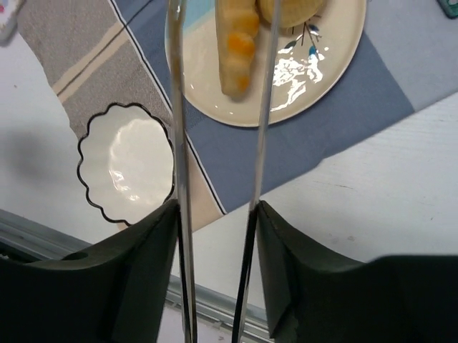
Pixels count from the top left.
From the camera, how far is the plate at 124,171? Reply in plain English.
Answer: It's about 36.0 cm away.
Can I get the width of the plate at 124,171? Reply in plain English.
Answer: I'd estimate 11.8 cm.
